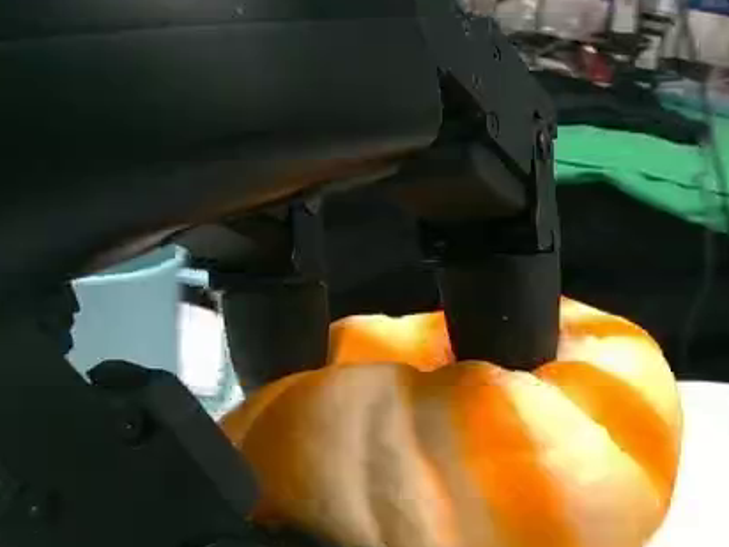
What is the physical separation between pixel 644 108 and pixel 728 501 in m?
0.74

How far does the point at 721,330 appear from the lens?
2.058ft

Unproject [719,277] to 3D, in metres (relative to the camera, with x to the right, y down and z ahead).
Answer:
(0.329, 0.002, 0.614)

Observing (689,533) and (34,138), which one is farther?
(689,533)

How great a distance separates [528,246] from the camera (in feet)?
0.43

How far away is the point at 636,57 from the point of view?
1.02 m

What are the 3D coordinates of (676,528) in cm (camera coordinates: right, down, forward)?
(15.0, 12.3, 31.2)

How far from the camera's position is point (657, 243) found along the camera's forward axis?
0.62m

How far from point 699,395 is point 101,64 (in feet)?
1.53

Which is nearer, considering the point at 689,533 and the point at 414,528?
the point at 414,528

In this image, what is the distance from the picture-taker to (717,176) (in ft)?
2.22

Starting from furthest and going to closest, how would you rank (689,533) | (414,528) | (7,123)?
1. (689,533)
2. (414,528)
3. (7,123)

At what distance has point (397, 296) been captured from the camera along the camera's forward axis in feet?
2.17

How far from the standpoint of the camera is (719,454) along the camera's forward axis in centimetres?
37.7

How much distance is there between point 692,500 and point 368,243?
38.7 cm

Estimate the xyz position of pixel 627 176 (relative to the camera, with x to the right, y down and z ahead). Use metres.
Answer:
(0.238, -0.089, 0.618)

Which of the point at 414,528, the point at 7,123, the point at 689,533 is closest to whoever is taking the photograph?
the point at 7,123

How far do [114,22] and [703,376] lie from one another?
68.5cm

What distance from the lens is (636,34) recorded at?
39.75 inches

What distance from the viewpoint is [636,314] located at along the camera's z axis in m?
0.64

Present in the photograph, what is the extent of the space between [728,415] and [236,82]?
0.44m

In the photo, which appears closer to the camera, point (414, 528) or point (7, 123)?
point (7, 123)

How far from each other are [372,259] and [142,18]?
592 mm
